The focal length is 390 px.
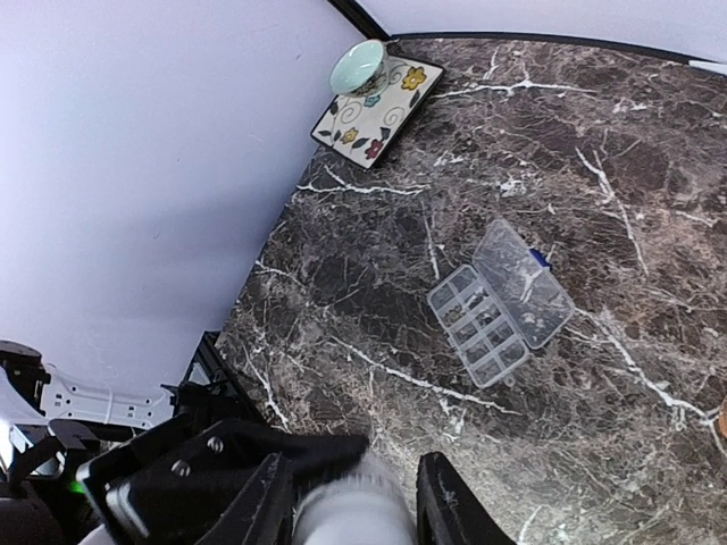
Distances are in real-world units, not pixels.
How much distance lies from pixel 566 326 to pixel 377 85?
1.522 feet

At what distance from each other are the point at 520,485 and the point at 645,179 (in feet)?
1.106

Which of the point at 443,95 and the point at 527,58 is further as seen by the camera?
the point at 443,95

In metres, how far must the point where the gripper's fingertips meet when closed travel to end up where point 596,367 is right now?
0.319

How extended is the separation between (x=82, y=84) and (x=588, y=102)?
0.716 m

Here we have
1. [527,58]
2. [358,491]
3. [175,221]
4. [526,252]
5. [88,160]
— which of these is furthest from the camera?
[175,221]

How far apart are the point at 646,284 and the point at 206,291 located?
71.7 cm

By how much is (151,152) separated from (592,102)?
65.6cm

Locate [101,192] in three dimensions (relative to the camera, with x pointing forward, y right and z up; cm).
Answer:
(54.3, -41.5, 13.4)

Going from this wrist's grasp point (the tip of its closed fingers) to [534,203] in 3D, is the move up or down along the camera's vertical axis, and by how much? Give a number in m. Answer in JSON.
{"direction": "up", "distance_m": 0.130}

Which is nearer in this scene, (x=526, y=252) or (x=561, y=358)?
(x=561, y=358)

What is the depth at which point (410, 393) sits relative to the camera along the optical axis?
43.4 cm

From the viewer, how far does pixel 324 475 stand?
0.333ft

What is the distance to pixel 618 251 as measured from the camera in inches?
12.85

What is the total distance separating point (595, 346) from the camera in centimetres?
31.8

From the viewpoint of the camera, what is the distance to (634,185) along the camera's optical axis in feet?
1.076

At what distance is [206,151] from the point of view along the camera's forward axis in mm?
630

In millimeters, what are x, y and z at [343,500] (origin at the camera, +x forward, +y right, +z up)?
(89, -2, -59)

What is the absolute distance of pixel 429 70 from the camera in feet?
1.818

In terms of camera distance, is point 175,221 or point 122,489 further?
point 175,221

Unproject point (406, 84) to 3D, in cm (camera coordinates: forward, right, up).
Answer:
(58.4, 8.7, 30.9)

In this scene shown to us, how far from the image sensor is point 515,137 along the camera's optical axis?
0.441 metres

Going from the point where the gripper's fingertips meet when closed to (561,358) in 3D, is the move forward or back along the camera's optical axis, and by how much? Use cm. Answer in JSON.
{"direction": "forward", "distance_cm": 24.3}

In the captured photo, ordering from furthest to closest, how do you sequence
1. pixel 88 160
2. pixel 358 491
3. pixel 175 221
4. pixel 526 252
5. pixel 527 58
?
pixel 175 221 → pixel 88 160 → pixel 527 58 → pixel 526 252 → pixel 358 491

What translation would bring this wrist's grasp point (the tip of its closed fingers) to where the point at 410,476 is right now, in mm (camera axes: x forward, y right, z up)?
(305, 65, -178)

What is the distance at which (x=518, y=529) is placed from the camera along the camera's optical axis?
0.303 metres

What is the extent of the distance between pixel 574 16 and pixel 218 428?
0.604 m
